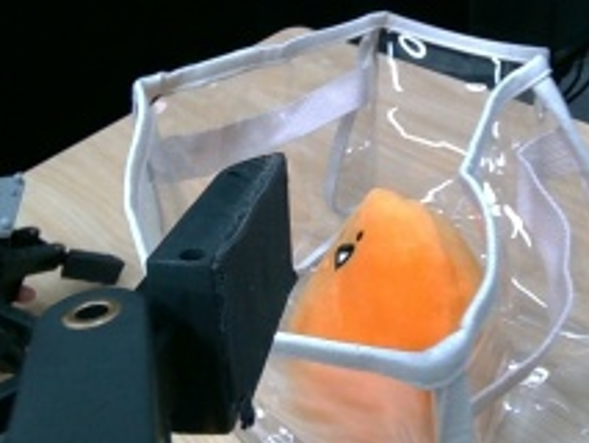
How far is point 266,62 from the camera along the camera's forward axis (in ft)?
1.114

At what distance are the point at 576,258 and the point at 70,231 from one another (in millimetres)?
428

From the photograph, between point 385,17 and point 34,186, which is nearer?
point 385,17

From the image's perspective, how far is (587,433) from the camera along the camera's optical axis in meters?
0.320

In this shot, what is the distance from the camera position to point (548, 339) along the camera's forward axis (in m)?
0.200

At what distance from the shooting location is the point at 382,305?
0.893 ft

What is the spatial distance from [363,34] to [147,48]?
40.57 inches

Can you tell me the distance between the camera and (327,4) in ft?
5.041

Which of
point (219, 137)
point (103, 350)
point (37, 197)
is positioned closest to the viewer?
point (103, 350)

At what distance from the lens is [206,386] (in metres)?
0.078

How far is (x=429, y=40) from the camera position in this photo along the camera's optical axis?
1.294 ft

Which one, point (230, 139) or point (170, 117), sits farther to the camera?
point (230, 139)

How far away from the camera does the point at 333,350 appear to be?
0.164 metres

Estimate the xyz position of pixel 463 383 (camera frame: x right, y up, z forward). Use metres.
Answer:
(0.045, -0.044, 0.159)

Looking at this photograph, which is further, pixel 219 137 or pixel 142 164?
pixel 219 137

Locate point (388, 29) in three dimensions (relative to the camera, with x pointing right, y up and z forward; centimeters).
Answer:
(6.4, 13.2, 40.0)

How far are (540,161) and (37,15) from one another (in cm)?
112.0

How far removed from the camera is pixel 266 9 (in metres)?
1.460

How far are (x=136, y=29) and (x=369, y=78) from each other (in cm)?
100.5

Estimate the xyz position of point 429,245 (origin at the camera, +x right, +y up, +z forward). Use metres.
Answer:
(0.064, -0.011, 0.279)

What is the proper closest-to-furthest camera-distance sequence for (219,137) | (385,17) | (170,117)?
(170,117) → (219,137) → (385,17)

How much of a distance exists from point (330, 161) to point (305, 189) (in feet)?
0.097

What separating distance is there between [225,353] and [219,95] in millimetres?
275
